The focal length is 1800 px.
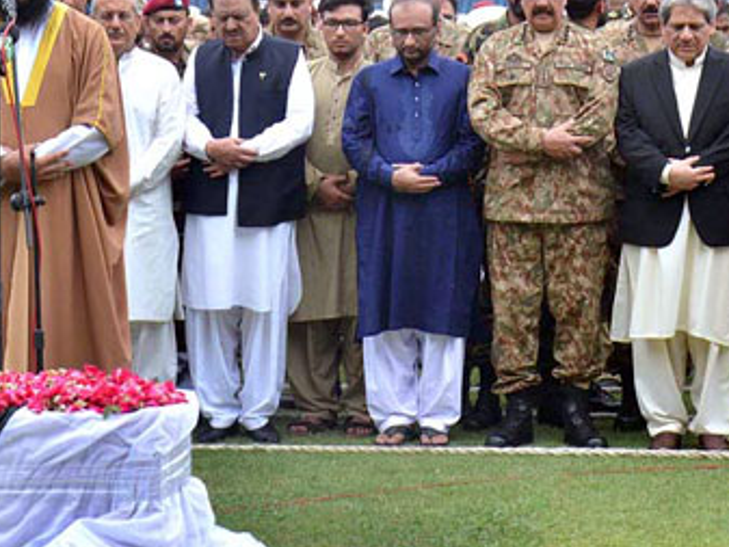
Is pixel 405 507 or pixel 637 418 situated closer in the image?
pixel 405 507

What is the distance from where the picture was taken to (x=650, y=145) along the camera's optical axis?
7.38m

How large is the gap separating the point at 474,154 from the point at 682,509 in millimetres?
2045

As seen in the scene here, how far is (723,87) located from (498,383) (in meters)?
1.54

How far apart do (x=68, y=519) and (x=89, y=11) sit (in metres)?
4.48

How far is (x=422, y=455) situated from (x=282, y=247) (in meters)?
1.16

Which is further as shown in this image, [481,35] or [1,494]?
[481,35]

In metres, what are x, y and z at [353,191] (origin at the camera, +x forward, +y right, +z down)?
(8.04, -0.05, -0.37)

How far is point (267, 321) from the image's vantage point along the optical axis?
7874 millimetres

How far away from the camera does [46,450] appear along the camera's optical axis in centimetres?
434

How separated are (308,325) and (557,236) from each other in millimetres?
1280

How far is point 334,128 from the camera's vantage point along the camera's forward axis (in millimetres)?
8102

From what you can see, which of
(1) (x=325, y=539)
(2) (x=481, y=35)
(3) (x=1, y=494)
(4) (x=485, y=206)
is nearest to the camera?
(3) (x=1, y=494)

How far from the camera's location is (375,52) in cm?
888

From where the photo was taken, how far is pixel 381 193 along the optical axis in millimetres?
7687

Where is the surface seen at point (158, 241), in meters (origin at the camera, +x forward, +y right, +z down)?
(7.80, -0.90, -0.14)

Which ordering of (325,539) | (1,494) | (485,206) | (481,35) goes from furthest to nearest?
(481,35)
(485,206)
(325,539)
(1,494)

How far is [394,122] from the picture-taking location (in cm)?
765

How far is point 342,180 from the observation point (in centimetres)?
804

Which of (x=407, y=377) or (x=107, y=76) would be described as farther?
(x=407, y=377)

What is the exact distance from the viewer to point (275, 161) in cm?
786

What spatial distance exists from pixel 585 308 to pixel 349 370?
1.17m

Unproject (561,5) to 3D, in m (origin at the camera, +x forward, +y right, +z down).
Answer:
(7.62, 0.83, -1.13)
